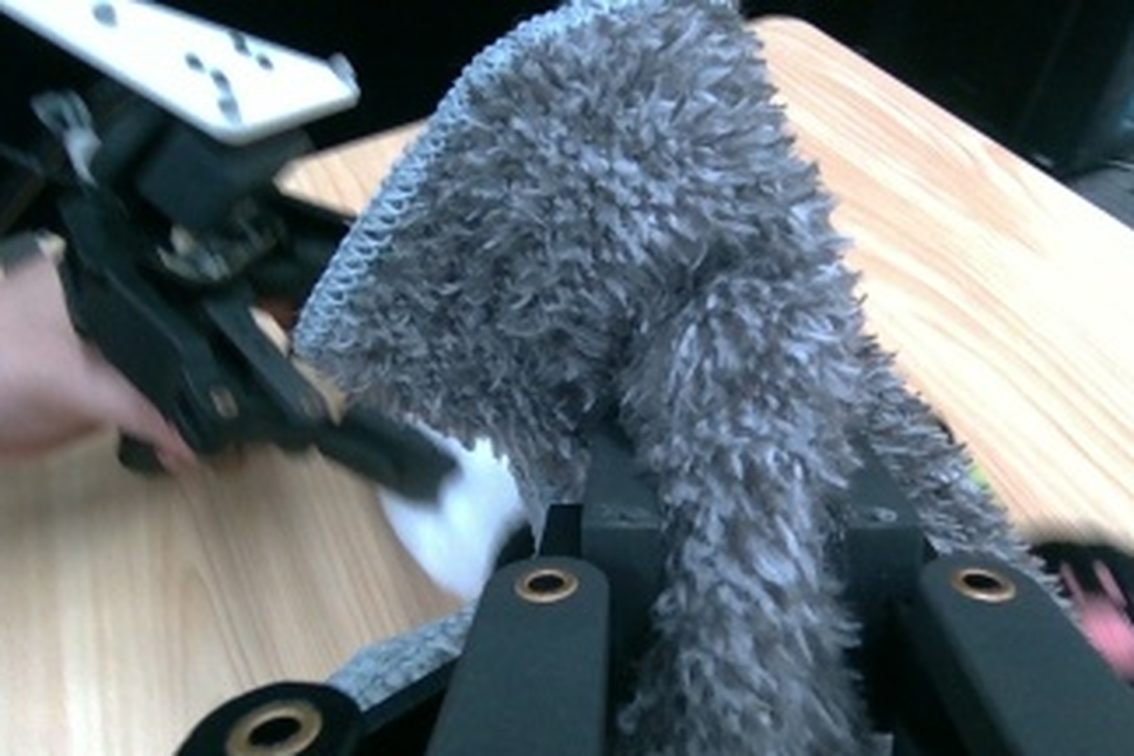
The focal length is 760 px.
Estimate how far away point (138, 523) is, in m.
0.31
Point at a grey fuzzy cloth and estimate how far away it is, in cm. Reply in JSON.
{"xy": [589, 264], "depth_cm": 9.4}
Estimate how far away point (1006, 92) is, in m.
1.32
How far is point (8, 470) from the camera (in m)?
0.33
